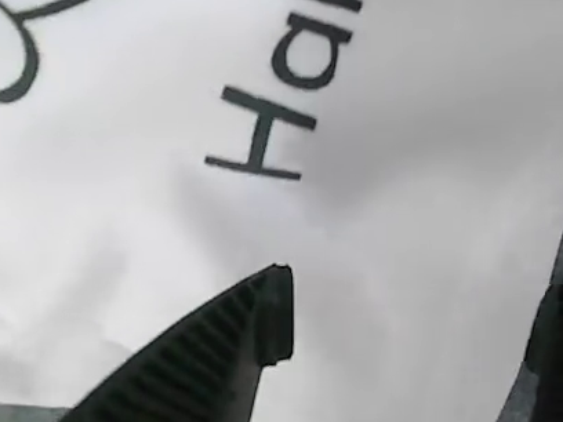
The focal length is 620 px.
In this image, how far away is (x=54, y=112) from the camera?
14.5cm

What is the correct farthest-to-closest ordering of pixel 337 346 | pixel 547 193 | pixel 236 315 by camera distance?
pixel 337 346, pixel 547 193, pixel 236 315

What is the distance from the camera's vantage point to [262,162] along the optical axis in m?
0.137

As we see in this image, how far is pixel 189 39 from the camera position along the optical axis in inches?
5.20

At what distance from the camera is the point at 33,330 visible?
0.181 meters

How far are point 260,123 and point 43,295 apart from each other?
82 millimetres

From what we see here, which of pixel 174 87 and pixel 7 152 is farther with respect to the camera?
pixel 7 152

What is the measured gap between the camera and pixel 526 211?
0.449ft

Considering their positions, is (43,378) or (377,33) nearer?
(377,33)

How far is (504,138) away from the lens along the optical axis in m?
0.130

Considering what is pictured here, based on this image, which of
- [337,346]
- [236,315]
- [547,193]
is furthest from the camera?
[337,346]

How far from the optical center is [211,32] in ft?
0.429

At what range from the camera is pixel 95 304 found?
0.554ft

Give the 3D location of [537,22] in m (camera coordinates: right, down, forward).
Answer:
(0.051, -0.038, 0.119)

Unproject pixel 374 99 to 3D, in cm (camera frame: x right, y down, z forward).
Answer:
(2.0, -2.3, 12.9)

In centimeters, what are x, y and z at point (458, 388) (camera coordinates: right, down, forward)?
(5.0, 5.0, 17.4)

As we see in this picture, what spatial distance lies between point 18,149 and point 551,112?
121 mm

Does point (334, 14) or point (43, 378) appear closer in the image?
point (334, 14)

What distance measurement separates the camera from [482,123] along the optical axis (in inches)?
5.07

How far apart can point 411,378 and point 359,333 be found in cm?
2.4

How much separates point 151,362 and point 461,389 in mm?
105
